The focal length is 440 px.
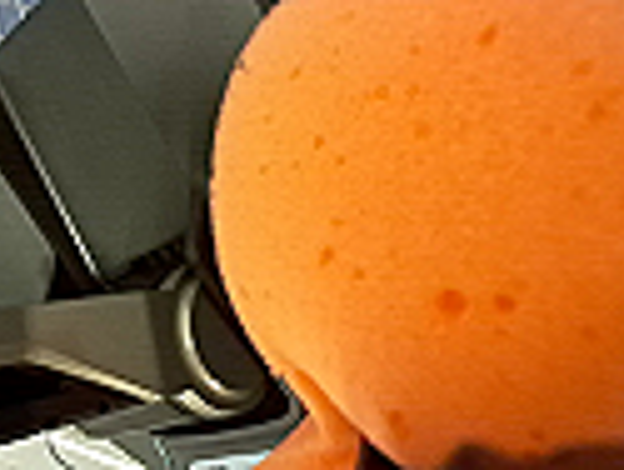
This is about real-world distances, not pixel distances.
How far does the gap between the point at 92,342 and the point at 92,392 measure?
0.041 metres

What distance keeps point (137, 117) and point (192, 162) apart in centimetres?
8.3

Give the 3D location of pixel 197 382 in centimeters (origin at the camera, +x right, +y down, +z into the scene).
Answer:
(-9.2, 11.9, 35.4)

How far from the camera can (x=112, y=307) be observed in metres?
0.357

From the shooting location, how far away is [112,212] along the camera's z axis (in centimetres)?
43.0

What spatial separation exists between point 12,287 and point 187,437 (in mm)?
250

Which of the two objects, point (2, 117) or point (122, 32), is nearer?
point (122, 32)

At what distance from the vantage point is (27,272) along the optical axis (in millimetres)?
468

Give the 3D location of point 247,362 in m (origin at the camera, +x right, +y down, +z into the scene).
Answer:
(-0.054, 0.108, 0.370)

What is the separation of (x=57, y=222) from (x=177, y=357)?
0.692 feet

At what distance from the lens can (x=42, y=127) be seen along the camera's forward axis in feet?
1.414

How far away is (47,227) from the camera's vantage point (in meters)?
0.448

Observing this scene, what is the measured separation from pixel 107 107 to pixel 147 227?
112 mm

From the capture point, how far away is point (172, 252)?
1.403 feet

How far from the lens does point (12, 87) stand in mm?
433

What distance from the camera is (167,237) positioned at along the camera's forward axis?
1.379 feet

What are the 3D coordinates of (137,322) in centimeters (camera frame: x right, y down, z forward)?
(-14.0, 7.1, 35.7)

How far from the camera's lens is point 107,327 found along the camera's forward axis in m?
0.352

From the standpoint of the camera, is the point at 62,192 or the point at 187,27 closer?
the point at 187,27

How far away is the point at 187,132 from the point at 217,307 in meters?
0.143
